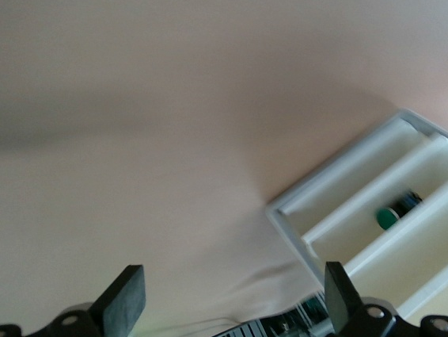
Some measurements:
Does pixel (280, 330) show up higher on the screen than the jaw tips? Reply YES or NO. NO
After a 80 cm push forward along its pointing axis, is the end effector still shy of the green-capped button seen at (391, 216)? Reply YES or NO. NO
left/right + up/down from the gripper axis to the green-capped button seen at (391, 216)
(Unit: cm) right 22.1, down 6.1
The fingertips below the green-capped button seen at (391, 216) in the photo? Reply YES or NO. YES
